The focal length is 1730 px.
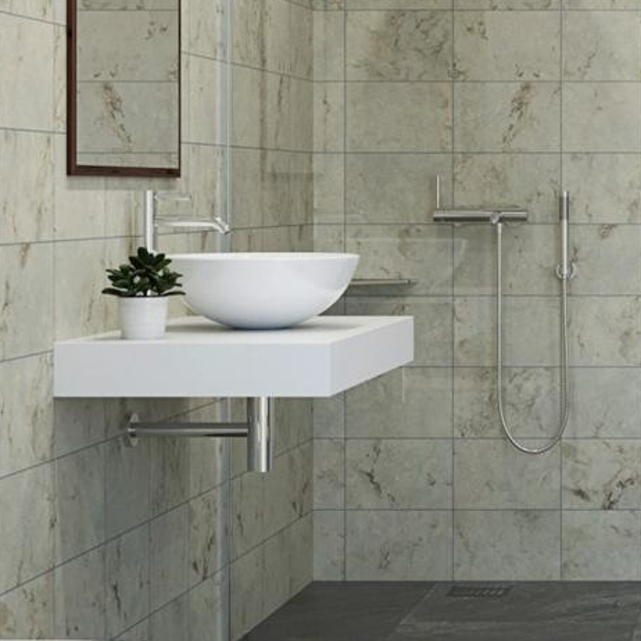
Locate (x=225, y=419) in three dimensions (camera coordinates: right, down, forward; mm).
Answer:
(-268, 279, 4900)

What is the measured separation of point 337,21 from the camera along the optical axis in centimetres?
468

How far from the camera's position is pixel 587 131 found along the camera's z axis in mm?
4628

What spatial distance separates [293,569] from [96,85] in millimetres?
1568

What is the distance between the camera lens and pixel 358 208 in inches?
185

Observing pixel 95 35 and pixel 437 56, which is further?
pixel 437 56

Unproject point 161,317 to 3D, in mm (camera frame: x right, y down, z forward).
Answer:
(-349, -8, 3822)

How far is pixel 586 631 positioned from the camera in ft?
15.4

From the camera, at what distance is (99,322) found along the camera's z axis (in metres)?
3.96

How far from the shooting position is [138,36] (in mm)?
4122

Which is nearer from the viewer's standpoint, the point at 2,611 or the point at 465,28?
the point at 2,611

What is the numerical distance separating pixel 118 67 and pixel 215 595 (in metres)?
1.59

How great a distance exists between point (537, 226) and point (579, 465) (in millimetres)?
655

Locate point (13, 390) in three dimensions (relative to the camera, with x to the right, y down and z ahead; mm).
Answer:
(-609, 139, 3459)

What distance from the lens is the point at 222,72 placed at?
191 inches

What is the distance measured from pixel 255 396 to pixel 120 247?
0.64 meters

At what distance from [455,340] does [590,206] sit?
51cm

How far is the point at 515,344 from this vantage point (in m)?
4.65

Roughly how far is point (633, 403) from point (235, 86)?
1.41m

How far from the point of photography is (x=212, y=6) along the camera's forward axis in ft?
15.6

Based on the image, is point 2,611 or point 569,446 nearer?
point 2,611
